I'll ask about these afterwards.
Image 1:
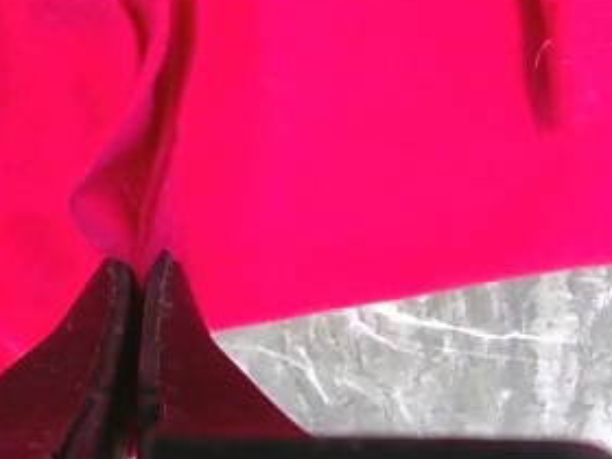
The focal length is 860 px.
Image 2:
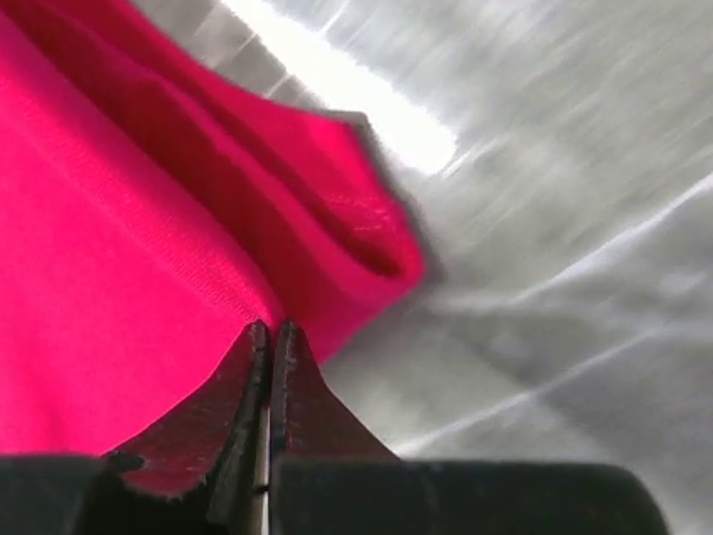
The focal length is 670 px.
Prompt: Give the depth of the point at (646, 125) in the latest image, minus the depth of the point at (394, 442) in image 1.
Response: 9.7 cm.

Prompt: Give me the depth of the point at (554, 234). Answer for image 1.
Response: 21.4 cm.

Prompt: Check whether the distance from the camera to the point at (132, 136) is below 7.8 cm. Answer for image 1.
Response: No.

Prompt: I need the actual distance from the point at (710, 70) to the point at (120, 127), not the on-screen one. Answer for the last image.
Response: 14.2 cm.

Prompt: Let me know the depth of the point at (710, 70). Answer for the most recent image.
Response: 12.4 cm.

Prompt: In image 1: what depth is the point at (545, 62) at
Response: 19.1 cm.

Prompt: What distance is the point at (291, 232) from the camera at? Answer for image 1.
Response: 19.6 cm.

